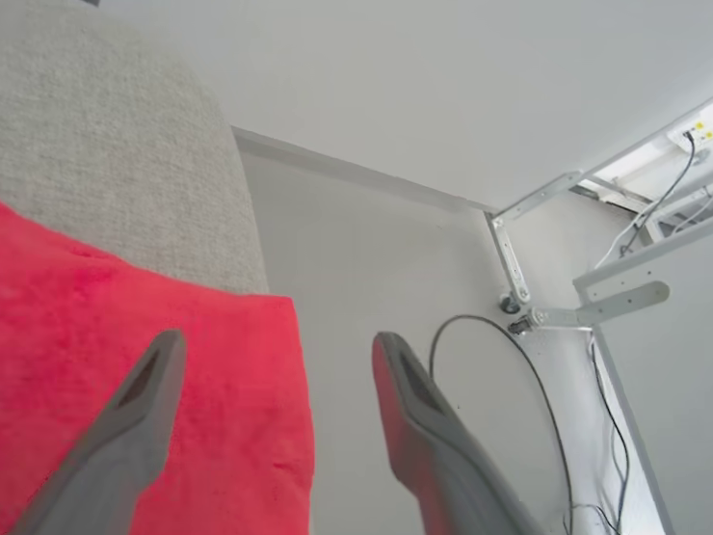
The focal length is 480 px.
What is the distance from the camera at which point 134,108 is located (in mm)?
266

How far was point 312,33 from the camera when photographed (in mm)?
577

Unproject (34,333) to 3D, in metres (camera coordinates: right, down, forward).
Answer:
(-0.125, 0.026, 0.167)

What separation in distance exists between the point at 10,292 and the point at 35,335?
0.021 m

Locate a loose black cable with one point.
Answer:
(522, 359)

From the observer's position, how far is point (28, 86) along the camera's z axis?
0.218 metres

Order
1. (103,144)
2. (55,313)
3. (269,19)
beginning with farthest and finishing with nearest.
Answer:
(269,19) > (103,144) > (55,313)

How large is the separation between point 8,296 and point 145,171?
0.351ft

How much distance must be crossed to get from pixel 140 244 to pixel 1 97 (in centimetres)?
9.9

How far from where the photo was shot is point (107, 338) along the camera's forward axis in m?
0.179

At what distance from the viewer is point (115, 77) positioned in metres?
0.268

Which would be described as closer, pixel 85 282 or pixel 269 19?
pixel 85 282

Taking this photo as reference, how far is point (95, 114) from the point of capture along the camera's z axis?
0.243 m

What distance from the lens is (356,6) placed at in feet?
1.835

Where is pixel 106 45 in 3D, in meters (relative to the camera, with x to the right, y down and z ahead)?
(-0.157, -0.141, 0.275)

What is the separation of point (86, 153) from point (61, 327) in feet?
0.334

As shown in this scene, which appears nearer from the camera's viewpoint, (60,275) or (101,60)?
(60,275)

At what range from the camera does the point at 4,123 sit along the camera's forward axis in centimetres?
19.8
